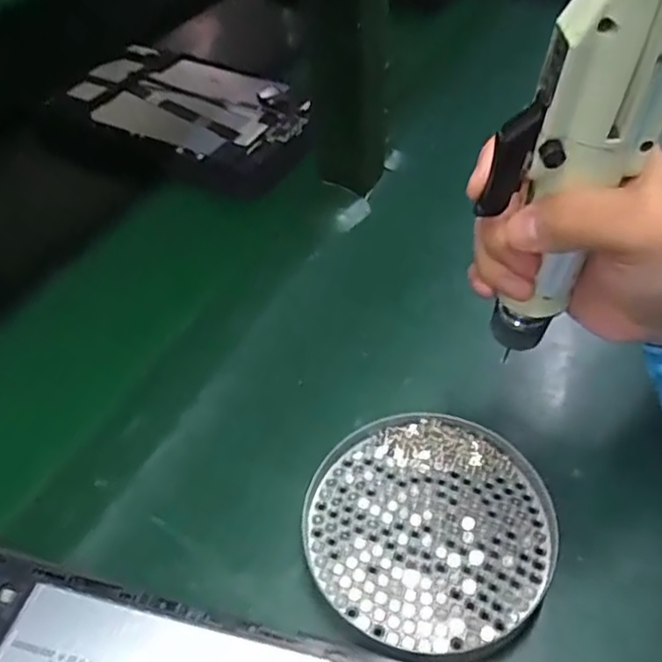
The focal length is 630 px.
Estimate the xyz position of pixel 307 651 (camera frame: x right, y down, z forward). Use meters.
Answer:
(-0.009, 0.125, 0.249)

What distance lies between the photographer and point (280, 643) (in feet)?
0.83

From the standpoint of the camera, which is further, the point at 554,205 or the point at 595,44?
the point at 554,205

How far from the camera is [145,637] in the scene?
0.26 meters

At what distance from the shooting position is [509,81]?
1.00 metres

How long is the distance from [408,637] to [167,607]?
3.96 inches

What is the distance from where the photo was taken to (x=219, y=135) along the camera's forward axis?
0.52 meters

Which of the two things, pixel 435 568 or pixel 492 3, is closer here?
pixel 435 568

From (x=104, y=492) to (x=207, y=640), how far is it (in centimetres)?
10.6

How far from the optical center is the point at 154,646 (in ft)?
0.84

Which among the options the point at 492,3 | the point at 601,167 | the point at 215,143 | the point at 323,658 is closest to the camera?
the point at 601,167

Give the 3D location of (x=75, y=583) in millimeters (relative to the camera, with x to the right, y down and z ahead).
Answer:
(-107, 107, 274)

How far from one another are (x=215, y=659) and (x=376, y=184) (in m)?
0.36

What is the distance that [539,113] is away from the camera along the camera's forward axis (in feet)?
0.68

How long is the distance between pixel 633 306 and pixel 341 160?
12.46 inches

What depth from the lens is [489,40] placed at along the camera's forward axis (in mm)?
916

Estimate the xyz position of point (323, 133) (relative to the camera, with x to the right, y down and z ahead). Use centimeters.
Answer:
(-0.6, -15.8, 50.4)

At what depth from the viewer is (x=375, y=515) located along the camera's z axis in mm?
301

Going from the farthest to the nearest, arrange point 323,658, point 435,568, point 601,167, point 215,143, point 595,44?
point 215,143 → point 435,568 → point 323,658 → point 601,167 → point 595,44

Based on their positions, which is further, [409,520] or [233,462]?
[233,462]

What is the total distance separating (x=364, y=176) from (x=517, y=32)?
522 mm

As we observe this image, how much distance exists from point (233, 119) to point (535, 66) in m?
0.62

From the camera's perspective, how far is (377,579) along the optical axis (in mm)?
281
